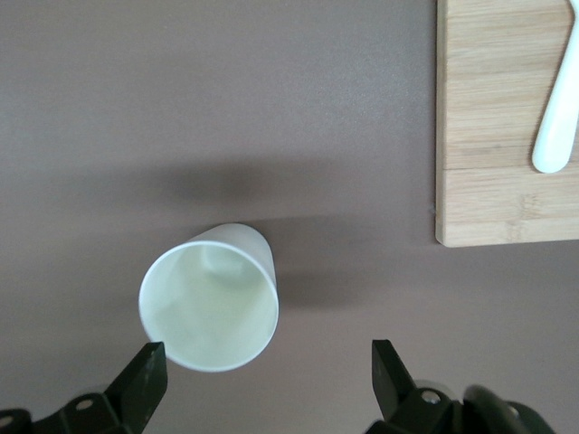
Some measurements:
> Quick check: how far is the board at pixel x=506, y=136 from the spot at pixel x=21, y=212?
I'd say 347 millimeters.
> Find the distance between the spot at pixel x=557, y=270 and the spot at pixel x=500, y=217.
About 73 millimeters, straight-line.
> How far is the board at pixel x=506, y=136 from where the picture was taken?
Roughly 227 millimeters.
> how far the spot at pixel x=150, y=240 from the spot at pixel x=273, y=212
Around 95 millimeters, point to point.
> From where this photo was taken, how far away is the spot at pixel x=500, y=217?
Looks like 239 millimeters.
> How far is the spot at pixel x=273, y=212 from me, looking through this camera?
Somewhere near 256 millimeters.
